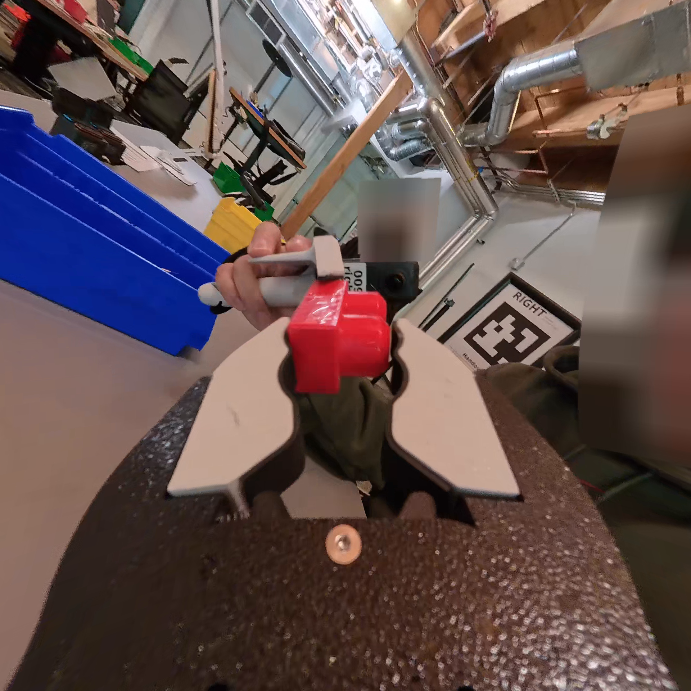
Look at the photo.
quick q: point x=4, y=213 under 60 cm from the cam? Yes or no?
yes
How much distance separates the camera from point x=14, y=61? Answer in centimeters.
258.3 cm
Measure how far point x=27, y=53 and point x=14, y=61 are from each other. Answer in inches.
5.7 in
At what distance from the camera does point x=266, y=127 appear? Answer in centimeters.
238.1 cm
